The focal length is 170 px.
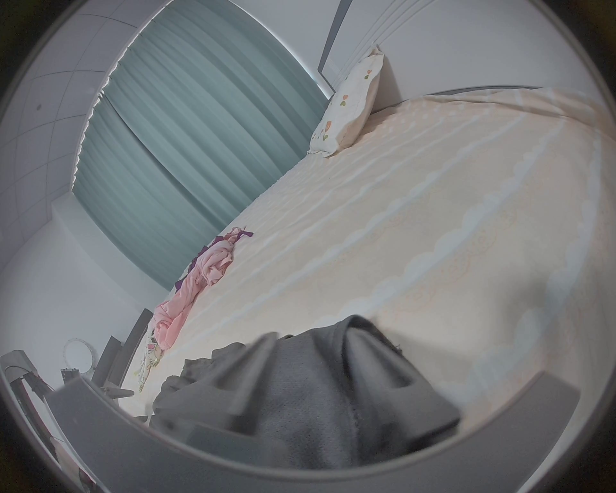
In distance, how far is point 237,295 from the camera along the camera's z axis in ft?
0.877

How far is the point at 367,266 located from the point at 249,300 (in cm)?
17.3

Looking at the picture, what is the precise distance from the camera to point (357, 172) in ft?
0.954

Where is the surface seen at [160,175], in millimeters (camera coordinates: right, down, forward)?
(-1519, -736, 1282)

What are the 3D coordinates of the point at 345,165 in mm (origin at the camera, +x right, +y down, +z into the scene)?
(90, -194, 365)

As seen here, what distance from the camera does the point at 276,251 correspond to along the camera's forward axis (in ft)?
0.924

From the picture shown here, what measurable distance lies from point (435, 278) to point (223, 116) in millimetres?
1747

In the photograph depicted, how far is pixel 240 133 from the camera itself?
1.225 meters

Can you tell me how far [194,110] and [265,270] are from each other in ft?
5.754

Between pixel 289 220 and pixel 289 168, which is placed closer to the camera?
pixel 289 220

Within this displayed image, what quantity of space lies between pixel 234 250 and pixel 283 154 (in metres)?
1.220

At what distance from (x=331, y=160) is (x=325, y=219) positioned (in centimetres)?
33.9

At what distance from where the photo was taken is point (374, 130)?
17.92 inches

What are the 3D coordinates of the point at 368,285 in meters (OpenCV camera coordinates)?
(0.048, 0.030, 0.124)

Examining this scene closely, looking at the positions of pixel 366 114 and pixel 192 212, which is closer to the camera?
pixel 366 114

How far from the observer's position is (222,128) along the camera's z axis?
117.6 centimetres

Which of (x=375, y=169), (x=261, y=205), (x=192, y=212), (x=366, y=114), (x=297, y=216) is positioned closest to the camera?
(x=375, y=169)

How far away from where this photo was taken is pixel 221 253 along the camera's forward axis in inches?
17.49

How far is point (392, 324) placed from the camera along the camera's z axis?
0.300ft

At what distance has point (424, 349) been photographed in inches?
2.72

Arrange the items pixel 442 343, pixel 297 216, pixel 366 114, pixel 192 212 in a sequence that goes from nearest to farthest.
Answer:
pixel 442 343
pixel 297 216
pixel 366 114
pixel 192 212

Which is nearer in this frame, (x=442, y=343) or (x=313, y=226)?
(x=442, y=343)

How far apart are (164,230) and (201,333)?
2.065 m
